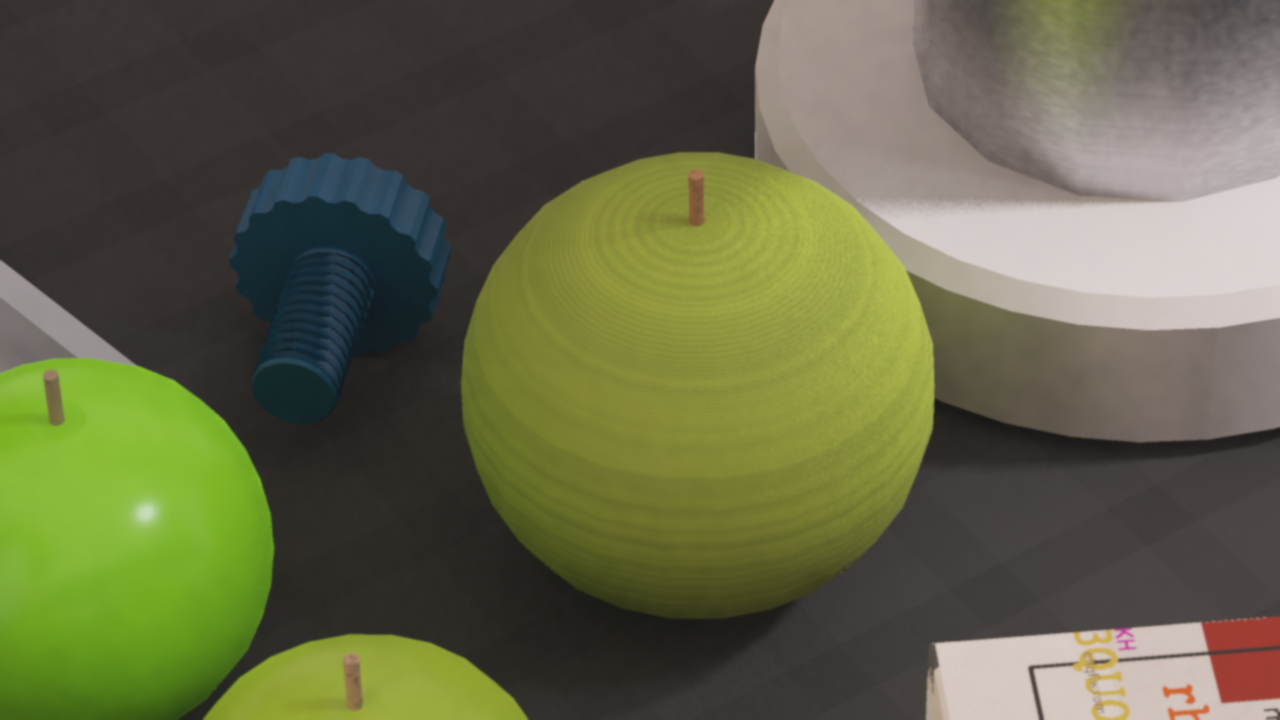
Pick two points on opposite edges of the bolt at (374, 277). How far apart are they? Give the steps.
True size ~ 3.7 cm
Endpoints: (249, 299), (446, 265)
Apparent size = sqrt((446 - 249)**2 + (299 - 265)**2) = 200 px
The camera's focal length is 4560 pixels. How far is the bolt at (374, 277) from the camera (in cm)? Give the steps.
Depth = focal length * true size / apparent size = 4560 * 3.7 / 200 = 84.4 cm
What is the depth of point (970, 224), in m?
0.805
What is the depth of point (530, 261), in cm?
75.4
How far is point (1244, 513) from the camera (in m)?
0.801
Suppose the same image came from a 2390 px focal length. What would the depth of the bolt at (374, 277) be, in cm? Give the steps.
Depth = focal length * true size / apparent size = 2390 * 3.7 / 200 = 44.2 cm
